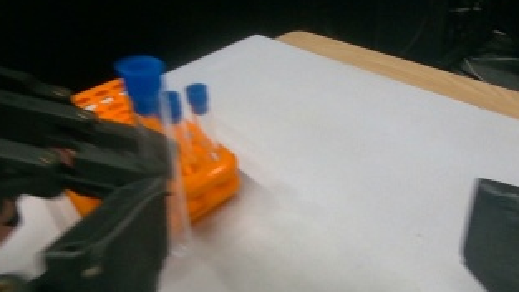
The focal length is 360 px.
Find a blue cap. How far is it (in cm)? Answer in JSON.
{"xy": [140, 68], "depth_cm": 14.0}
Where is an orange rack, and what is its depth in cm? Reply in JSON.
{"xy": [211, 173], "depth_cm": 29.4}
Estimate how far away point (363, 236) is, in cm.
28.6
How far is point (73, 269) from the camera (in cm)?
6.0
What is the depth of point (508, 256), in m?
0.075
